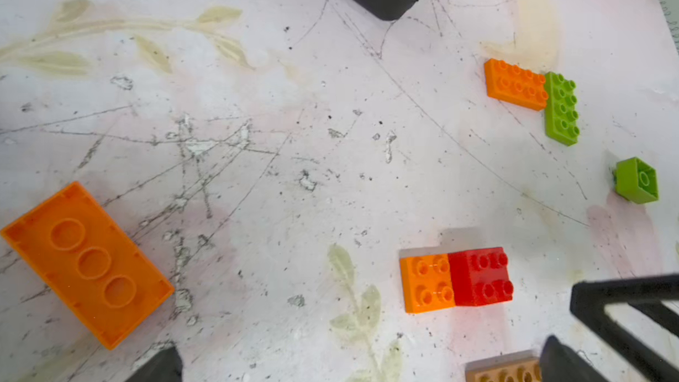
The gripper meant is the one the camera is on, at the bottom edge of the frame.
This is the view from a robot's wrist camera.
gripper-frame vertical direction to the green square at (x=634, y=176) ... down
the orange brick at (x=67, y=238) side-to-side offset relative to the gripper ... left 0.127 m
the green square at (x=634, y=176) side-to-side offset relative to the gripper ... right 0.258 m
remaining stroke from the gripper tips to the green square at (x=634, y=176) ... 0.246 m
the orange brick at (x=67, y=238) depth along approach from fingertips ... 0.066 m
